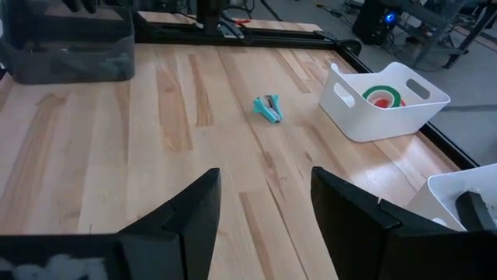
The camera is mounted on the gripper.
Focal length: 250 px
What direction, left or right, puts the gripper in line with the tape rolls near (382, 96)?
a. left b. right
b
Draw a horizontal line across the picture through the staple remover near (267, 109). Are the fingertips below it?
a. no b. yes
b
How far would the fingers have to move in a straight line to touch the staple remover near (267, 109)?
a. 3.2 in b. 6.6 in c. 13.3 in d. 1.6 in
c
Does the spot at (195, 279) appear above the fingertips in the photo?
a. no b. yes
a
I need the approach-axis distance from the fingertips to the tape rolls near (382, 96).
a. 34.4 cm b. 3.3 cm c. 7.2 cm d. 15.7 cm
a
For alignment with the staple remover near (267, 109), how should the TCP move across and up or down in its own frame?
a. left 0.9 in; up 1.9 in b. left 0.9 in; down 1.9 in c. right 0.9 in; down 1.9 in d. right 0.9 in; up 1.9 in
c
